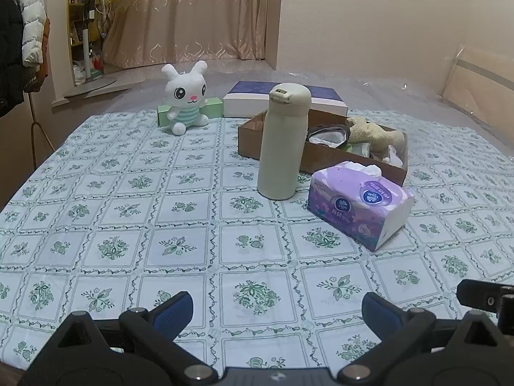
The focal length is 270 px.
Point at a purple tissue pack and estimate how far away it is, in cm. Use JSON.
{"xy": [359, 203], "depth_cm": 34.5}
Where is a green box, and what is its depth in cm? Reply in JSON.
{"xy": [213, 109], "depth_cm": 70.2}
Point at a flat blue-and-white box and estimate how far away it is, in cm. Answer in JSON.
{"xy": [249, 107], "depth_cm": 70.4}
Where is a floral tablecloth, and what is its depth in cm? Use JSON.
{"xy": [115, 203], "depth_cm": 40.4}
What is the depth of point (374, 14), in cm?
114.0
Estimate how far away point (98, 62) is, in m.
1.506
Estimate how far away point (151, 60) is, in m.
1.735
